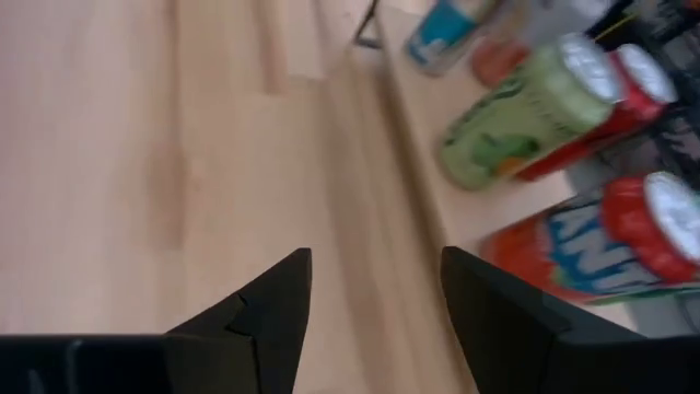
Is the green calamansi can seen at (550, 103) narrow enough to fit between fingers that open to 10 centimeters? Yes
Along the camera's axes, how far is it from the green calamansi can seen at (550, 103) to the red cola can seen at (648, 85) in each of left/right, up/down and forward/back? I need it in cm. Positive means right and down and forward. (+9.2, -2.3, +3.5)
